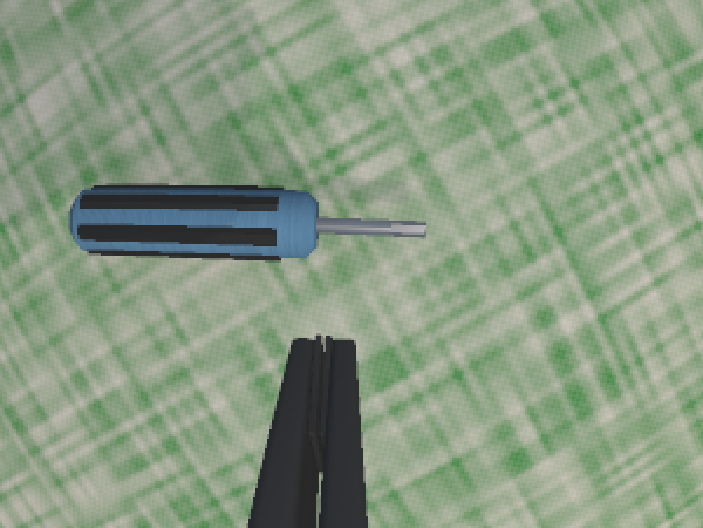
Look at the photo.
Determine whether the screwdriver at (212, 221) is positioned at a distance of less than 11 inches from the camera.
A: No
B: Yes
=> B
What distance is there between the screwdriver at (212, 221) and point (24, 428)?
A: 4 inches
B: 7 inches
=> A
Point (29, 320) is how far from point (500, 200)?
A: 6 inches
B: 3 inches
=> A
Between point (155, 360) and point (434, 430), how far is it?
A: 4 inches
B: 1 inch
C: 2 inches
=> A
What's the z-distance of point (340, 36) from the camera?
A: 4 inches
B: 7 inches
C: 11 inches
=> B
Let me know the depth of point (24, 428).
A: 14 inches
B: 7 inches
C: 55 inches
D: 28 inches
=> B
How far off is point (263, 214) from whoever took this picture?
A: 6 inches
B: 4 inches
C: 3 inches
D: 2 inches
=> A
